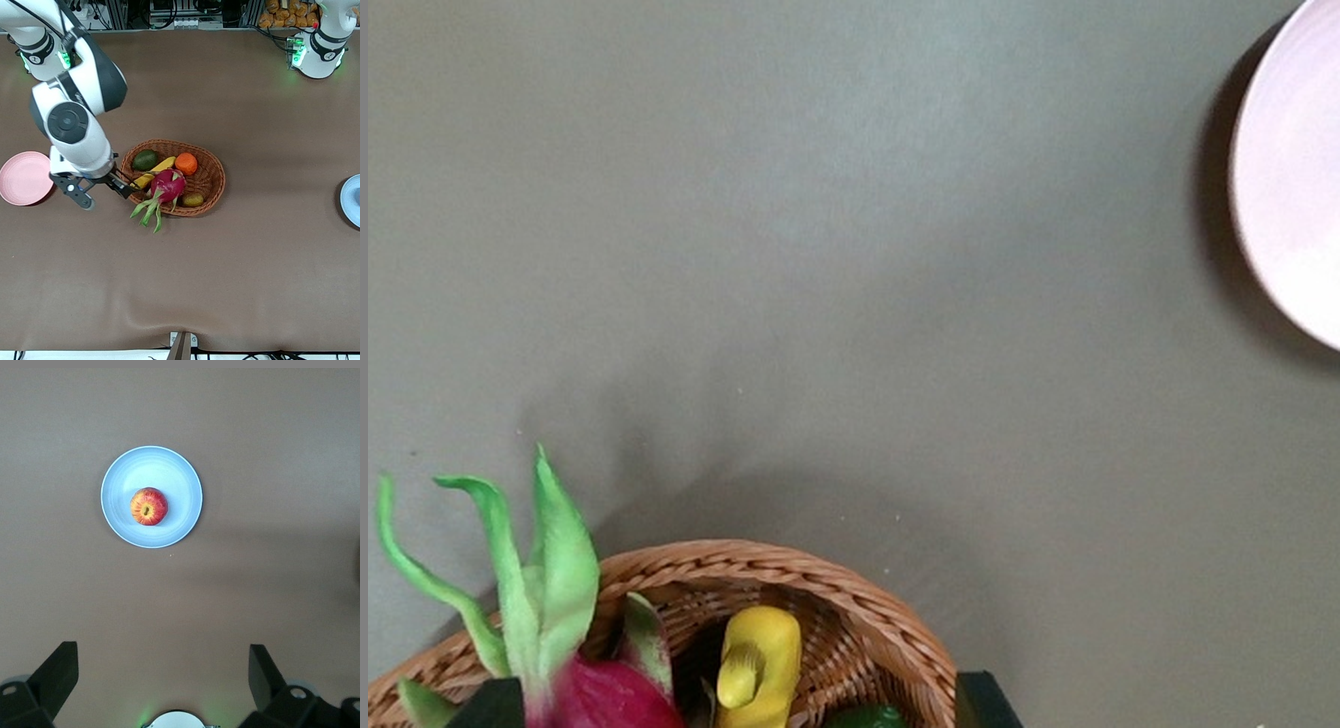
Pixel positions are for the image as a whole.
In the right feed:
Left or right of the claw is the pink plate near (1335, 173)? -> right
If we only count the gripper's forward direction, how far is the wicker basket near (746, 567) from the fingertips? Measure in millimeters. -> 150 mm
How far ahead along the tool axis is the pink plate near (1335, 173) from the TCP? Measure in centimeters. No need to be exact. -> 22 cm
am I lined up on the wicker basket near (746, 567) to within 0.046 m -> yes
